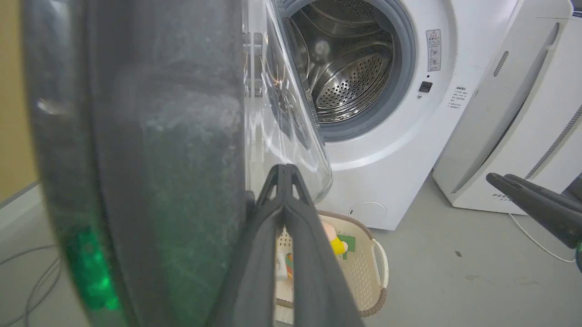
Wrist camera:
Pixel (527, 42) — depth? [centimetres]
approx. 58.5 centimetres
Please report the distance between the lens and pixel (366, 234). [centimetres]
approx. 54.3 centimetres
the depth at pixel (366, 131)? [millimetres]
approx. 546 millimetres
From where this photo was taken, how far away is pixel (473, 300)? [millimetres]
approx. 572 millimetres
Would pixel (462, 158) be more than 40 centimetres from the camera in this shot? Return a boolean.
true
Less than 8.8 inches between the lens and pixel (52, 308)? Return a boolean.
false
